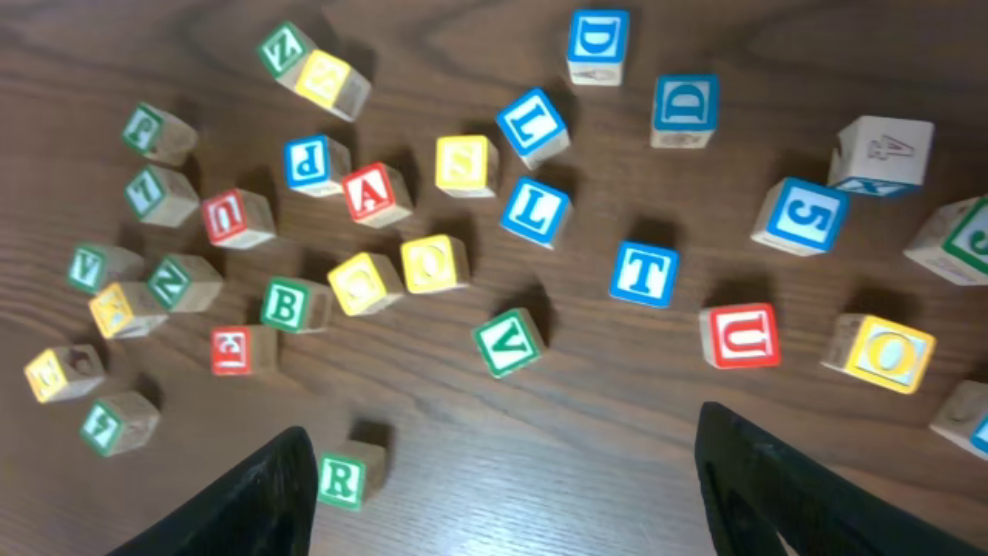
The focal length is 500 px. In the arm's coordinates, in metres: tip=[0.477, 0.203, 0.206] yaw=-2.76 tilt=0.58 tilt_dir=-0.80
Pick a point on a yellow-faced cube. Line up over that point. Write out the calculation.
Yellow-faced cube: pixel (880, 349)
Going straight down, the gripper lands at: (576, 372)
Gap right in the image: about 0.146 m
Gap up in the image: about 0.017 m
Image right, in the arm's axes = (cos(yaw), sin(yaw)) = (cos(-2.76), sin(-2.76)) = (-0.928, -0.372)
Image up, in the arm's axes = (-sin(yaw), cos(yaw)) = (0.372, -0.928)
Move = gap right * image right + gap up * image up = 0.146 * (-0.928, -0.372) + 0.017 * (0.372, -0.928) = (-0.129, -0.070) m
Goal = tip + move = (0.477, 0.203) + (-0.129, -0.070) = (0.348, 0.133) m
Distance to move = sqrt((-0.129)^2 + (-0.070)^2) = 0.147 m
Already lined up (within 0.02 m)? 0.147 >= 0.02, so no
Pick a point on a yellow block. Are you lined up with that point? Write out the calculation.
Yellow block: pixel (328, 70)
Going straight down, the gripper lands at: (576, 372)
Gap right in the image: about -0.149 m
Gap up in the image: about 0.187 m
Image right, in the arm's axes = (cos(yaw), sin(yaw)) = (cos(-2.76), sin(-2.76)) = (-0.928, -0.372)
Image up, in the arm's axes = (-sin(yaw), cos(yaw)) = (0.372, -0.928)
Move = gap right * image right + gap up * image up = -0.149 * (-0.928, -0.372) + 0.187 * (0.372, -0.928) = (0.208, -0.118) m
Goal = tip + move = (0.477, 0.203) + (0.208, -0.118) = (0.685, 0.085) m
Distance to move = sqrt(0.208^2 + (-0.118)^2) = 0.239 m
Lined up (within 0.02 m)? 0.239 >= 0.02, so no
